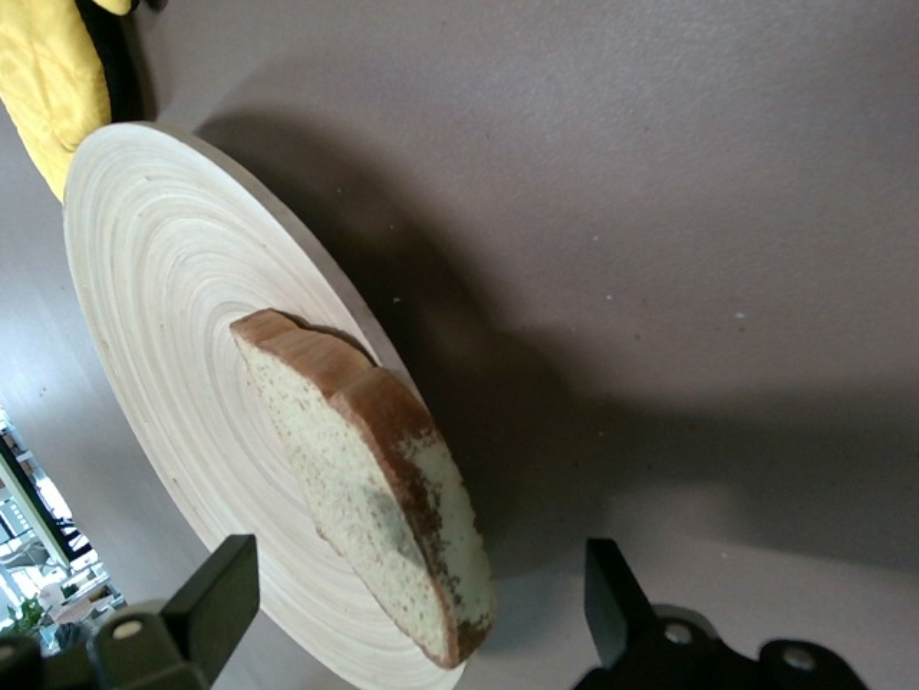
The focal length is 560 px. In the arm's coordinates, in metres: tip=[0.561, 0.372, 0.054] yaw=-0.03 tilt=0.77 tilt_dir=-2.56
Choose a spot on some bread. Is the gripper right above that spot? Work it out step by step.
Bread: pixel (381, 482)
Spot straight below the gripper: (426, 549)
Error right in the image ≈ -0.004 m
Error up in the image ≈ 0.033 m
Image right, in the arm's axes = (cos(yaw), sin(yaw)) = (cos(-0.03), sin(-0.03)) = (1.000, -0.030)
Image up, in the arm's axes = (-sin(yaw), cos(yaw)) = (0.030, 1.000)
Move = error right * image right + error up * image up = -0.004 * (1.000, -0.030) + 0.033 * (0.030, 1.000) = (-0.003, 0.033) m
Target = tip + move = (0.561, 0.372) + (-0.003, 0.033) = (0.558, 0.405) m
Length of the move = sqrt((-0.003)^2 + 0.033^2) = 0.033 m
Lined up (within 0.02 m)? 0.033 >= 0.02, so no
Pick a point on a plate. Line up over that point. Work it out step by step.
Plate: pixel (183, 245)
Spot straight below the gripper: (426, 549)
Error right in the image ≈ -0.171 m
Error up in the image ≈ 0.049 m
Image right, in the arm's axes = (cos(yaw), sin(yaw)) = (cos(-0.03), sin(-0.03)) = (1.000, -0.030)
Image up, in the arm's axes = (-sin(yaw), cos(yaw)) = (0.030, 1.000)
Move = error right * image right + error up * image up = -0.171 * (1.000, -0.030) + 0.049 * (0.030, 1.000) = (-0.170, 0.054) m
Target = tip + move = (0.561, 0.372) + (-0.170, 0.054) = (0.391, 0.426) m
Length of the move = sqrt((-0.170)^2 + 0.054^2) = 0.178 m
Lined up before moving (within 0.02 m)? 0.178 >= 0.02, so no
